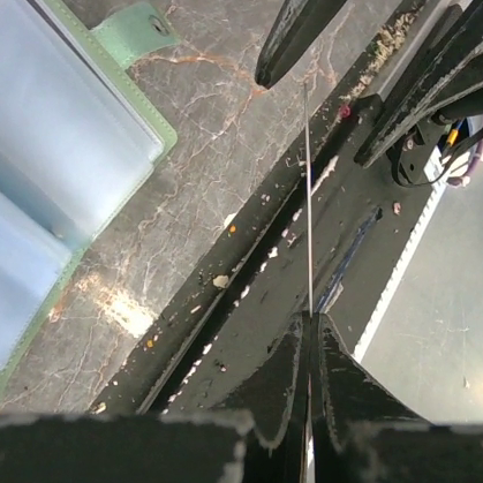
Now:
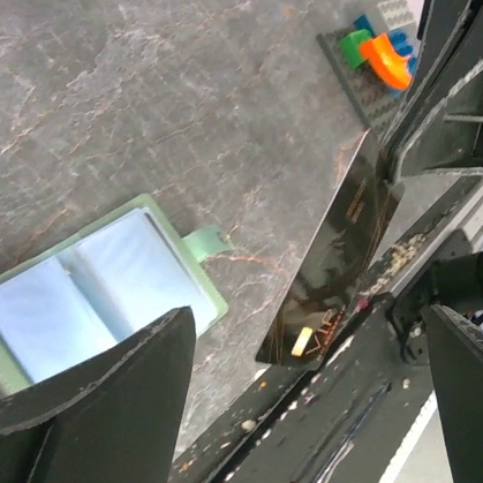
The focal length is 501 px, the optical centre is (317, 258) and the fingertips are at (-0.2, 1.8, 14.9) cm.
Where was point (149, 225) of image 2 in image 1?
[28, 8]
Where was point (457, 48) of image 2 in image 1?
out of view
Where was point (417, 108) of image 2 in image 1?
out of view
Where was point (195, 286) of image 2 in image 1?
[124, 108]
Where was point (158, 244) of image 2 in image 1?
[51, 43]
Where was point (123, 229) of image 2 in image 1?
out of view
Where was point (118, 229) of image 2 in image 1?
out of view
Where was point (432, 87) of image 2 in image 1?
out of view
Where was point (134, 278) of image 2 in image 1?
[26, 108]
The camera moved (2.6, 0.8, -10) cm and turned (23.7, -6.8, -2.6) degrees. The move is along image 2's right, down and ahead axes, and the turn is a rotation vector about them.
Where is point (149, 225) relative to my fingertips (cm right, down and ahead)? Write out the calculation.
In image 1: (28, 8)
Lens distortion: small
Corrected for the turn = (28, 8) rotated by (-23.7, 6.8, 2.6) degrees = (133, 231)
Shift in x = 133 − 149 = -16 px
Pixels from centre = 133 − 317 = -184 px
Depth = (focal length × move right − pixels from centre × move ahead) / shift = (501 × 2.6 − (-184) × (-10)) / (-16) = (1302.6 − 1840) / (-16) = -537.4 / (-16) = 33.6 cm
Right of the camera = (x − centre x) × depth / focal length = (149 − 317) × 33.6 / 501 = -11.3 cm
Down from the camera = (y − centre y) × depth / focal length = (225 − 258) × 33.6 / 501 = -2.2 cm
From the fingertips = (right, down, depth) − fingertips = (-11.3, -2.2, 33.6) − (-0.2, 1.8, 14.9) = (-11.1, -4.0, 18.7) cm
Between the fingers? no
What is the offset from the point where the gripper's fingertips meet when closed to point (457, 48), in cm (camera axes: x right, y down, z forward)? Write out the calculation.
In image 1: out of view, so can't triangulate
Depth by eye ≈ 20.0 cm
Right of the camera = (x − centre x) × depth / focal length = (457 − 317) × 20.0 / 501 = 5.6 cm
Down from the camera = (y − centre y) × depth / focal length = (48 − 258) × 20.0 / 501 = -8.4 cm
From the fingertips = (right, down, depth) − fingertips = (5.6, -8.4, 20.0) − (-0.2, 1.8, 14.9) = (5.8, -10.2, 5.1) cm
Between the fingers? no
